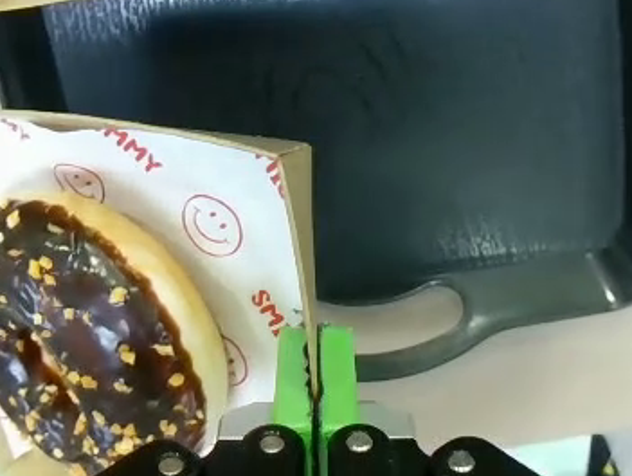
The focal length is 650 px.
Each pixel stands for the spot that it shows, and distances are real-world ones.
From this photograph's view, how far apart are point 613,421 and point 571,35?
0.220 m

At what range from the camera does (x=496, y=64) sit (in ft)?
0.854

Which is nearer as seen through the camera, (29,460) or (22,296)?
(22,296)

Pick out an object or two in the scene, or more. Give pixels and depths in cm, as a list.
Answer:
- choc donut (81, 334): 14.4 cm
- cardboard box (276, 163): 13.7 cm
- black tray (483, 13): 25.2 cm

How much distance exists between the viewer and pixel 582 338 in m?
0.320

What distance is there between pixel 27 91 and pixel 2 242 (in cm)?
14.4

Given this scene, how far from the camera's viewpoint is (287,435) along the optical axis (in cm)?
10.9

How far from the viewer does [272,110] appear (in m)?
0.275

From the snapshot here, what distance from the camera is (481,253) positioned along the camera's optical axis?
300 mm

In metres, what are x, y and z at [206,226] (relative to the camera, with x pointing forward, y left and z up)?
(0.145, 0.025, 0.002)

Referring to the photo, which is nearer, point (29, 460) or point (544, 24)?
point (29, 460)

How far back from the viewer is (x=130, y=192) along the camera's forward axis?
0.472ft

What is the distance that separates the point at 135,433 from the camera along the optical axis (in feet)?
0.504

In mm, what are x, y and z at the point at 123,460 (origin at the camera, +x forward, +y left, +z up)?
(99, 31, -36)

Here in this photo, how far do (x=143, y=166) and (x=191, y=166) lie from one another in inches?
0.45

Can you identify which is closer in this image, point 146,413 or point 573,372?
point 146,413

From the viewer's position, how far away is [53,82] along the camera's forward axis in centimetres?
27.1

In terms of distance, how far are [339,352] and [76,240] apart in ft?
0.204
